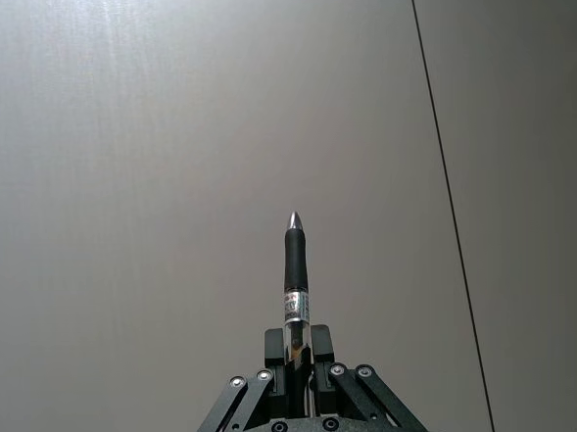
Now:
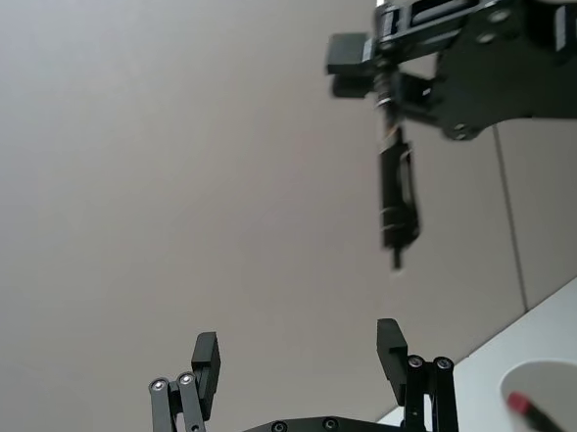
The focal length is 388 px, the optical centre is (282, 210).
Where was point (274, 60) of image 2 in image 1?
[262, 236]
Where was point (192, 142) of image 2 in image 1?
[164, 301]
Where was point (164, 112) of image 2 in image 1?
[144, 268]
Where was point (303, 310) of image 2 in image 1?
out of view
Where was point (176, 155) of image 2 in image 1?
[145, 311]
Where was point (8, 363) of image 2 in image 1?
out of view
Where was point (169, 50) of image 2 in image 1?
[166, 213]
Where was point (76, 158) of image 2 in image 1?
[44, 299]
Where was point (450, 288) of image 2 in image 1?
out of view
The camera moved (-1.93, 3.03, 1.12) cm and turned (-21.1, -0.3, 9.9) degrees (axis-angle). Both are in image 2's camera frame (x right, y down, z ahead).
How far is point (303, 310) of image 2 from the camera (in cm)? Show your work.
Same point in image 1: out of view, so can't triangulate
Depth ≈ 41.3 cm
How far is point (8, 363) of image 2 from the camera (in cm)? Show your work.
Same point in image 1: out of view, so can't triangulate
Depth ≈ 30.8 cm
